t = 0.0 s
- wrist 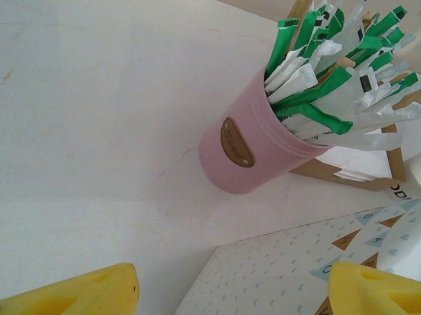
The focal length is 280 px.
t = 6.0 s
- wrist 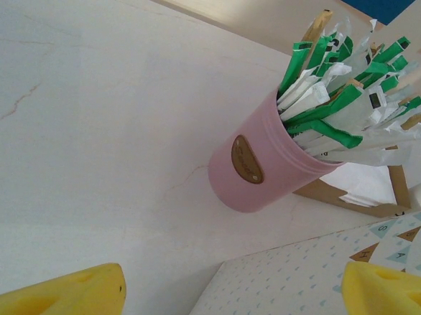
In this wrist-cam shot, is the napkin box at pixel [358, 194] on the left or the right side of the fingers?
right

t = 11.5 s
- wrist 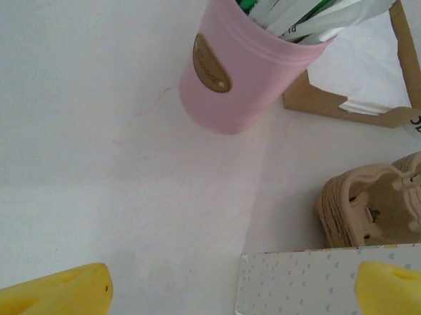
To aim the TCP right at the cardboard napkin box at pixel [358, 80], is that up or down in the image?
up

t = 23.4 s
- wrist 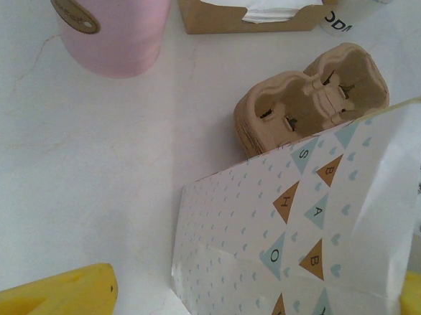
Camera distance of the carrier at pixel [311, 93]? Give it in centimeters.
approx. 32.4 cm

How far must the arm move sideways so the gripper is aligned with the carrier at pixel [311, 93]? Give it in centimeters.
right 9.1 cm

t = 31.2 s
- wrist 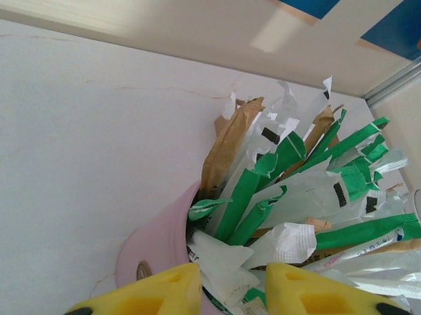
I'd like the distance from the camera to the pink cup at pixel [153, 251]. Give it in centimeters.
approx. 18.3 cm

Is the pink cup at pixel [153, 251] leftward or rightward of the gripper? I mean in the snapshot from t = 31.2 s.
left

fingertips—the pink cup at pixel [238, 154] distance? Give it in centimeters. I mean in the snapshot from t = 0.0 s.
approx. 21.1 cm

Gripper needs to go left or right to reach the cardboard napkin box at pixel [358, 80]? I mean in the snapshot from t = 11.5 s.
right

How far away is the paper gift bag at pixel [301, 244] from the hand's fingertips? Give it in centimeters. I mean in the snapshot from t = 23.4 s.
approx. 2.6 cm

